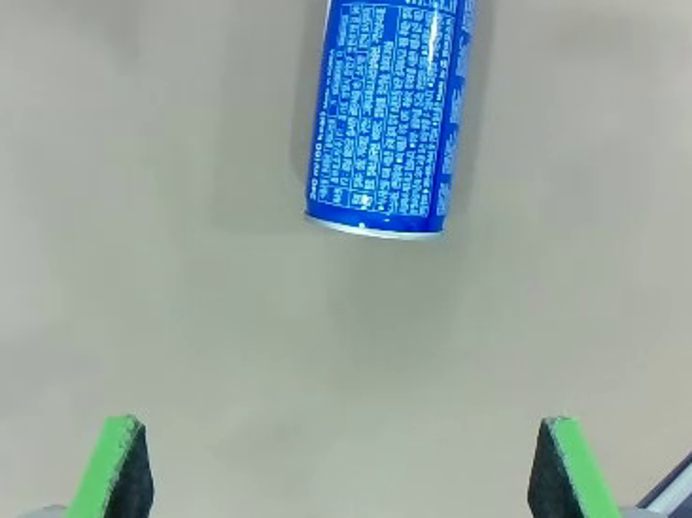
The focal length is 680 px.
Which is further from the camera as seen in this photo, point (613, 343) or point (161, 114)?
point (613, 343)

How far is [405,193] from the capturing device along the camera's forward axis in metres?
0.229

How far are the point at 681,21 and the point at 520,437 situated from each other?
0.213 meters

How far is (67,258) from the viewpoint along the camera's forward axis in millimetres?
273

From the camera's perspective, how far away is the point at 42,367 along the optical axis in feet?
0.923

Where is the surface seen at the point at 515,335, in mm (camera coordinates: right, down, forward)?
(77, 35, 303)

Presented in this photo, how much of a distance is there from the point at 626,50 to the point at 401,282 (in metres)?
0.146

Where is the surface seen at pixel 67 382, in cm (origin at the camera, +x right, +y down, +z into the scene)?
(-12.4, 5.5, 28.4)

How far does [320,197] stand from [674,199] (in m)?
0.175

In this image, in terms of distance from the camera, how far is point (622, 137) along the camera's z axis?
0.289m

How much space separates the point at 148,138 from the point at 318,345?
0.113 metres

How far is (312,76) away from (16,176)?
0.430 feet

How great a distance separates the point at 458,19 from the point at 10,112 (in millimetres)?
183

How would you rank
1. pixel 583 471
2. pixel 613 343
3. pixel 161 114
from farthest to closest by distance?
1. pixel 613 343
2. pixel 161 114
3. pixel 583 471

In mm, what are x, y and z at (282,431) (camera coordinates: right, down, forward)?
(-29, 78, 300)

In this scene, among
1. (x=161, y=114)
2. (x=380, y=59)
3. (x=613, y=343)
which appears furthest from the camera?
(x=613, y=343)

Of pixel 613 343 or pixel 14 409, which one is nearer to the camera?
pixel 14 409

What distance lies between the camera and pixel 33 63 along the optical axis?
0.255m

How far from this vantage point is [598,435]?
32.0cm

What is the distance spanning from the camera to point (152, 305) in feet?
0.924

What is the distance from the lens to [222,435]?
297 mm

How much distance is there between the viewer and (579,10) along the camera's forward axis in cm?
27.5

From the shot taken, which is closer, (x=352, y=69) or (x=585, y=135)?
(x=352, y=69)
